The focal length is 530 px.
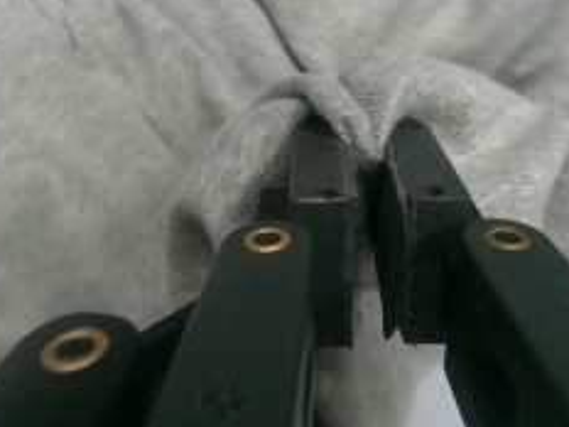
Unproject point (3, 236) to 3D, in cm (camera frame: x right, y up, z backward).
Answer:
(-7.9, -0.6, -15.8)

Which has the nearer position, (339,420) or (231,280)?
(231,280)

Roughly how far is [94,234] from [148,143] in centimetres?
3.4

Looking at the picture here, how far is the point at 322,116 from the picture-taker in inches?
4.47

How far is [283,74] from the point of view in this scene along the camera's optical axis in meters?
0.187

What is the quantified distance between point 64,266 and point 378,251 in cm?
9.9

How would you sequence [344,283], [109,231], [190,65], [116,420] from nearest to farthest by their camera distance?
1. [116,420]
2. [344,283]
3. [109,231]
4. [190,65]

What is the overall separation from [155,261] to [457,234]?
0.103m

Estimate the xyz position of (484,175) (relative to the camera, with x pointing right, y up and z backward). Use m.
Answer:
(0.045, 0.009, -0.117)

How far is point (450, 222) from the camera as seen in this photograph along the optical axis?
0.084m

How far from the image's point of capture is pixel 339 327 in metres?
0.088

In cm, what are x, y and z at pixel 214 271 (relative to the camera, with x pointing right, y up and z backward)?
(-0.9, -0.8, -7.4)

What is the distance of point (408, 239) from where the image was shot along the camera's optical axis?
3.34 inches

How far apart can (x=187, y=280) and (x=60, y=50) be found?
0.113 meters

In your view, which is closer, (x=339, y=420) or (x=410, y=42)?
(x=339, y=420)

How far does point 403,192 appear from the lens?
0.088 meters

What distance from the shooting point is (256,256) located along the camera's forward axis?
7.7 cm

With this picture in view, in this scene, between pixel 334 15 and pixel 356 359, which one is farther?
pixel 334 15

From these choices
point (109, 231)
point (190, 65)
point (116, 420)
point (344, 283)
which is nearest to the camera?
point (116, 420)

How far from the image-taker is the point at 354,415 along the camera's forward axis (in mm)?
93

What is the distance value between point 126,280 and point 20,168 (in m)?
0.049

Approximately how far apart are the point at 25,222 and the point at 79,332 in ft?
0.350

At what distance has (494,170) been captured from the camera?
0.118 m
